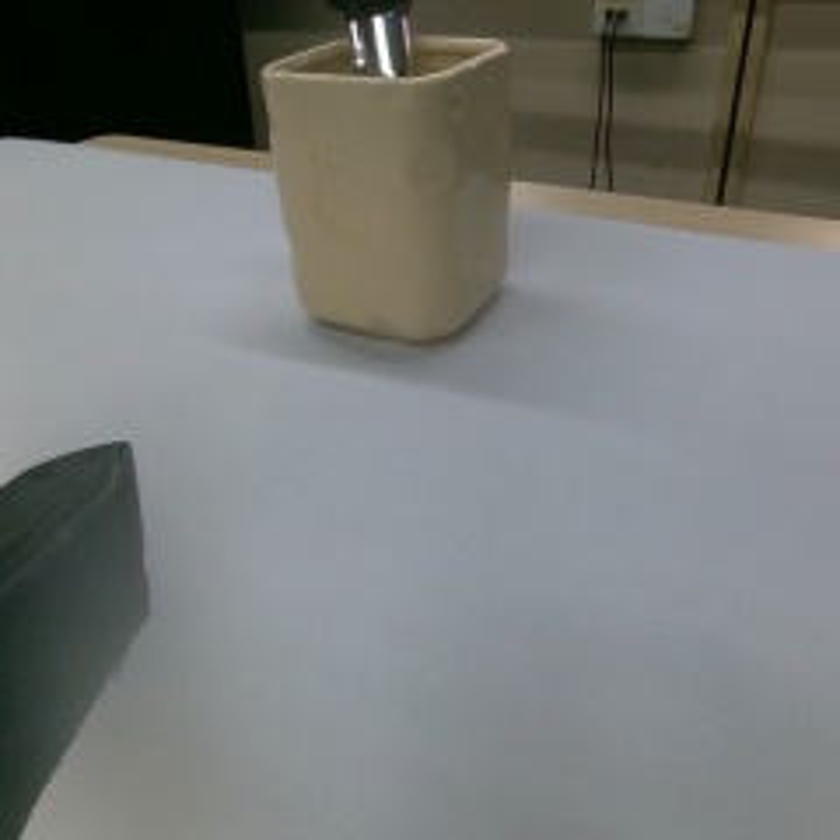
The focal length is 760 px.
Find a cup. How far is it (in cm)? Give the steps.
Pixel: (393, 187)
Opposite edges: (386, 80), (397, 338)
Span in the image = sqrt((397 - 386)^2 + (338 - 80)^2) = 258 px
Real span: about 10.3 cm
Depth = focal length * real span / span in the image = 760 * 10.3 / 258 = 30.3 cm
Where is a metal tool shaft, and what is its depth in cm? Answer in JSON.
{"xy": [379, 36], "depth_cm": 31.7}
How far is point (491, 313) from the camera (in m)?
0.352
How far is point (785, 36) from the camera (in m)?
1.284
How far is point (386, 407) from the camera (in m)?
0.293
